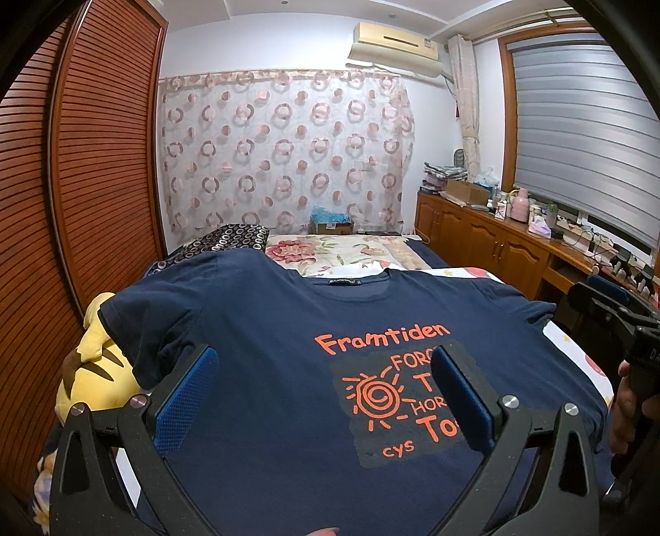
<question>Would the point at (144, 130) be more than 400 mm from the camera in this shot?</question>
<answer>yes</answer>
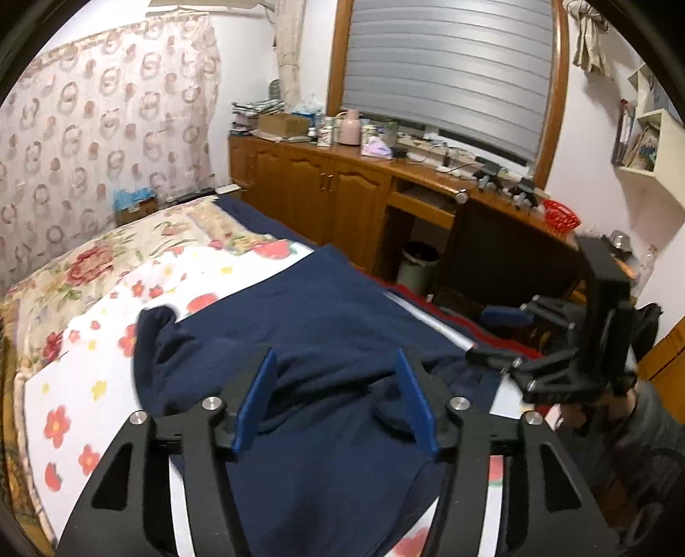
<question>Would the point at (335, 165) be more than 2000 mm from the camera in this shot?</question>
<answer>no</answer>
